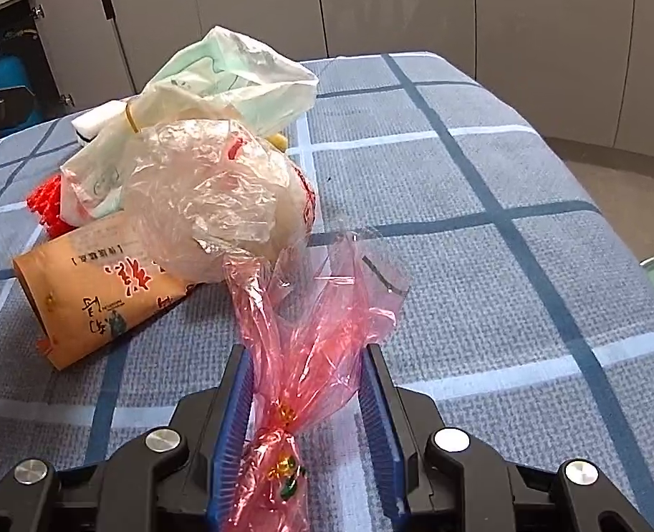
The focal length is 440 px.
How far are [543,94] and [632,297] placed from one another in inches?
41.90

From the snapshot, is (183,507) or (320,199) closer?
(183,507)

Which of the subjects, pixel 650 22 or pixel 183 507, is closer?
pixel 183 507

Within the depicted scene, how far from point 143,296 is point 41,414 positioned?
7.9 cm

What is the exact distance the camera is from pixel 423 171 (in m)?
0.283

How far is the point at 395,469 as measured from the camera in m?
0.072

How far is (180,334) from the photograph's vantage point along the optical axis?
0.204 metres

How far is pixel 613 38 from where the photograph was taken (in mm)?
834

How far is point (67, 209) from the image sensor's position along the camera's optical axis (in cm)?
21.9

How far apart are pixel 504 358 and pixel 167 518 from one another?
14.9 centimetres

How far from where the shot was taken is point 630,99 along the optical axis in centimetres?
92.3

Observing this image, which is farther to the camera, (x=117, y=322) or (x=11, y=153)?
(x=11, y=153)

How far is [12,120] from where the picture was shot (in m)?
0.155

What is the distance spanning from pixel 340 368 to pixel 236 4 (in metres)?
1.331

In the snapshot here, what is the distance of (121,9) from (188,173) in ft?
5.135

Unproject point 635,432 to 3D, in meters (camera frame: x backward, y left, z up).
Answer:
(-0.132, -0.121, -0.066)

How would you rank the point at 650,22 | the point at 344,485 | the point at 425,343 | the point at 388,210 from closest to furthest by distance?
the point at 344,485, the point at 425,343, the point at 388,210, the point at 650,22

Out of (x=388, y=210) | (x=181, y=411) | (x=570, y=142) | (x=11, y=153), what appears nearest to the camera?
(x=181, y=411)

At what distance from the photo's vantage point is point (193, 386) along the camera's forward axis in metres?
0.180

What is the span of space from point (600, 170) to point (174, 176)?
1.290 m

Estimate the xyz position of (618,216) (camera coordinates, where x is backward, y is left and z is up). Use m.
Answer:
(-0.950, -0.749, 0.117)

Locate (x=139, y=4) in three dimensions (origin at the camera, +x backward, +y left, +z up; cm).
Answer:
(-122.9, 63.7, 89.8)

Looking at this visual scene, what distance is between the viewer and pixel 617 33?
2.689 feet
